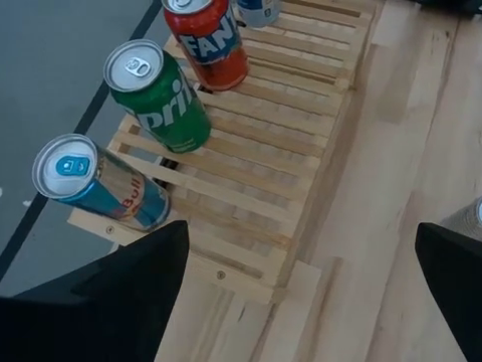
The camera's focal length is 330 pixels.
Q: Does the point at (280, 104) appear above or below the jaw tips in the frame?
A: Above.
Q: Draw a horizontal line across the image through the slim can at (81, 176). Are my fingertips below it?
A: Yes.
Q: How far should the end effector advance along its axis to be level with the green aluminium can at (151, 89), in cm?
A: 18.7 cm.
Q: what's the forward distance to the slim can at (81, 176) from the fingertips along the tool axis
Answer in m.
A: 0.129 m.
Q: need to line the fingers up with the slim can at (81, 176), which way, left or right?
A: Left.
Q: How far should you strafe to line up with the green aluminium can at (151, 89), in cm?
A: 12.1 cm to the left.
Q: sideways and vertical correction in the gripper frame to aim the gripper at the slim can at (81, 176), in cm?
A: 15.8 cm to the left; 2.0 cm down.
